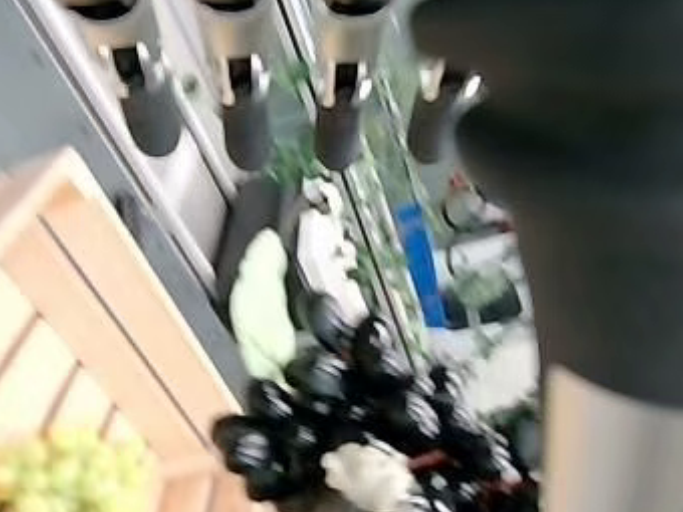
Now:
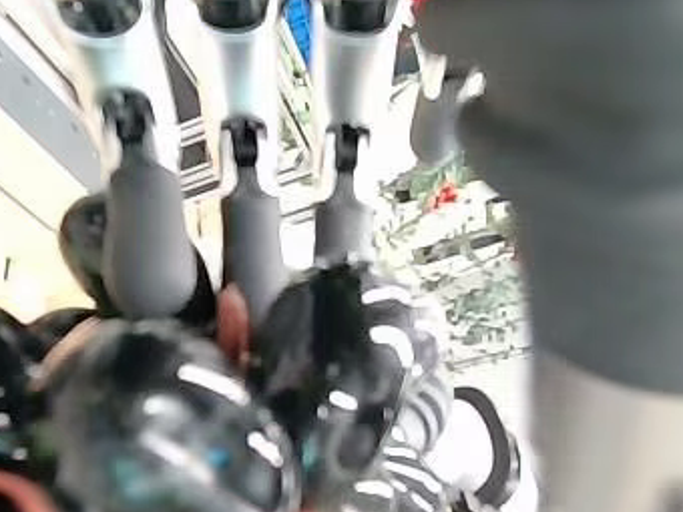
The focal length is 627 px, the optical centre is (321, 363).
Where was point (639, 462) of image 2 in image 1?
on the gripper
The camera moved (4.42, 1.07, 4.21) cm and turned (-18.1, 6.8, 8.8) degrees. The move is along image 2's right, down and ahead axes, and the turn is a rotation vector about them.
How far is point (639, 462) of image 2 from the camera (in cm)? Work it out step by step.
Match in image 1: it moves with the camera, so can't triangulate
Estimated depth ≈ 7.3 cm
